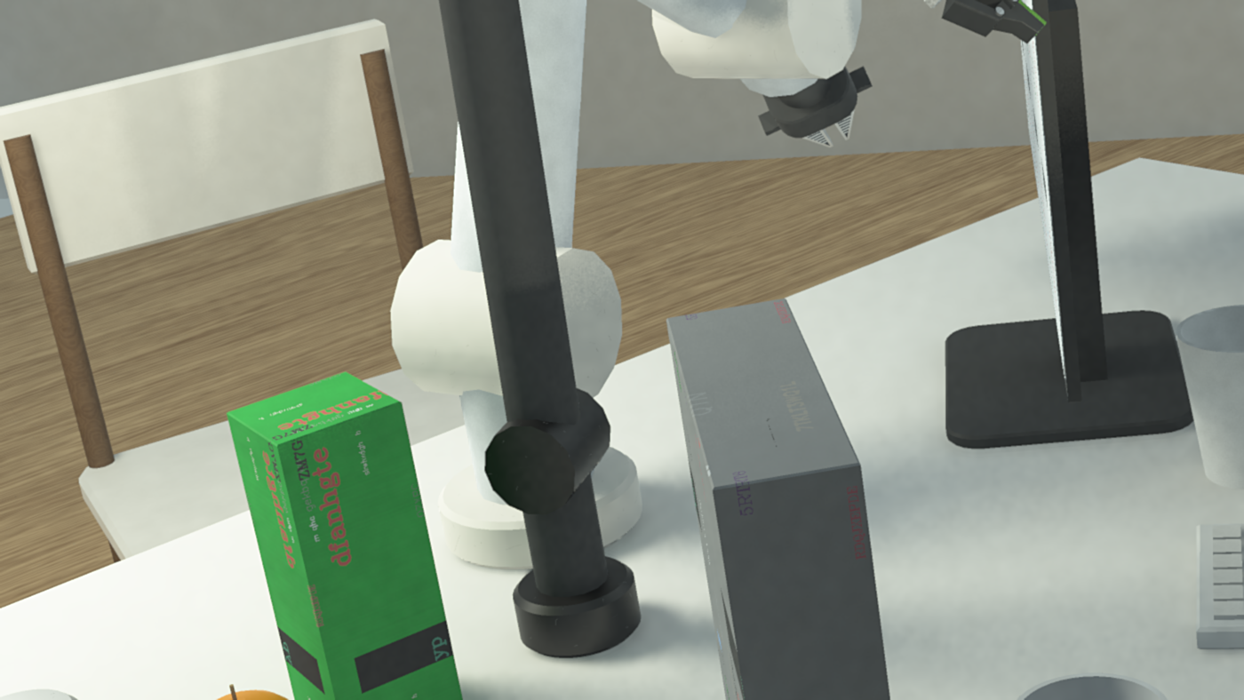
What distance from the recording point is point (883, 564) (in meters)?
1.310

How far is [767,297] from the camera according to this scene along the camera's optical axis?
3.807m

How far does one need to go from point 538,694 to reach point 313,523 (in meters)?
0.184

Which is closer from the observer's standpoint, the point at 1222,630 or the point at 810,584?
the point at 810,584

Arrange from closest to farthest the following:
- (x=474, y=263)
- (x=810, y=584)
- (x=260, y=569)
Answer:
(x=810, y=584) → (x=474, y=263) → (x=260, y=569)

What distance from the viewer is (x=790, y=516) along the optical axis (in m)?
0.758

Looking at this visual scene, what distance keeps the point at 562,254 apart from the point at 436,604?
267mm

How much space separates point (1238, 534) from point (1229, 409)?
0.100 meters

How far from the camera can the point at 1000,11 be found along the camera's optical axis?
101.7 cm

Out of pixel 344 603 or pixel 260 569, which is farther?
pixel 260 569

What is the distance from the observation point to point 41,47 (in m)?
5.233

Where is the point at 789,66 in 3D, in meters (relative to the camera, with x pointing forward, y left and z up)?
(1.470, -0.117, 0.198)

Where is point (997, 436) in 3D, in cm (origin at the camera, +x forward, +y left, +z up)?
(144.4, -25.7, -5.9)

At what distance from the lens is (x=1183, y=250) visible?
1.762m

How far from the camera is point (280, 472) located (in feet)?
3.668

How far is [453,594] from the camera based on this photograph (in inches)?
53.72

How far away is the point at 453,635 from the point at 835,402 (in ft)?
1.293

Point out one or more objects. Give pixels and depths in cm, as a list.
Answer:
- monitor (1024, 356): 156.9 cm
